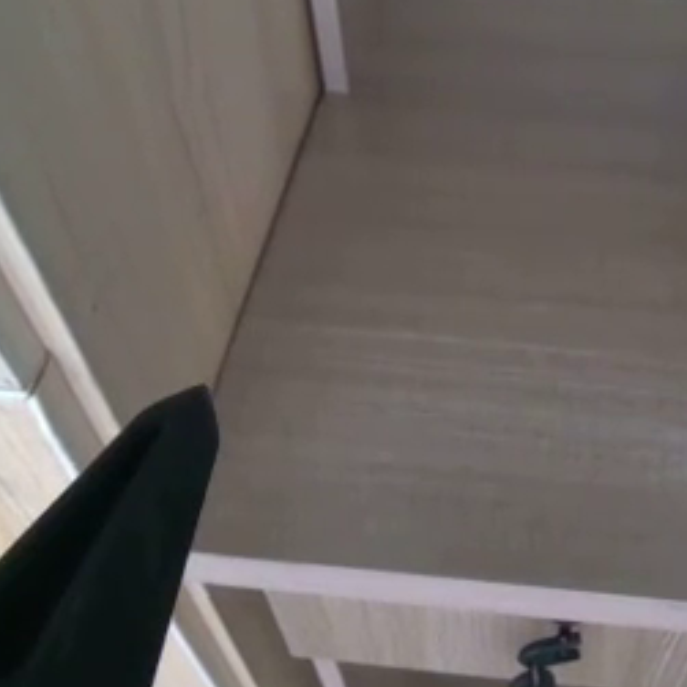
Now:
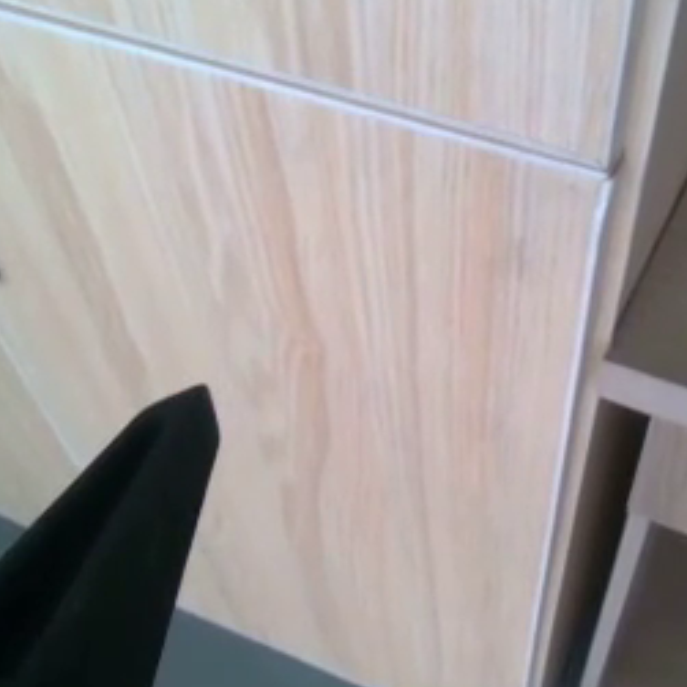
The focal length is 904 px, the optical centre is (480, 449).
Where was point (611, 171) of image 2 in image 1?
[31, 385]
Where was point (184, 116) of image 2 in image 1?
out of view
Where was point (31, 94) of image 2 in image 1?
out of view
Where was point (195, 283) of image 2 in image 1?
out of view
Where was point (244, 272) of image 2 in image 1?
out of view
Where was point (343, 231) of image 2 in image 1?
out of view
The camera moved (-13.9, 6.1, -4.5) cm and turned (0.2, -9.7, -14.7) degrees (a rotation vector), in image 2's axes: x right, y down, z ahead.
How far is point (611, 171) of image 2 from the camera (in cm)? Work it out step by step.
Match in image 1: (31, 385)
Lens distortion: small
With the camera's turn undone = (31, 385) rotated by (-0.2, 9.7, 14.7) degrees = (235, 306)
Parallax in x = 235 − 611 = -376 px
Pixels from centre = 235 − 480 = -245 px
Depth = (focal length × move right − pixels from centre × move ahead) ÷ parallax = (904 × (-13.9) − (-245) × (-4.5)) ÷ (-376) = (-12565.6 − 1102.5) ÷ (-376) = -13668.1 ÷ (-376) = 36.4 cm
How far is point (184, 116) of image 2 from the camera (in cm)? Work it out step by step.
Match in image 1: out of view, so can't triangulate
Depth by eye ≈ 42.1 cm
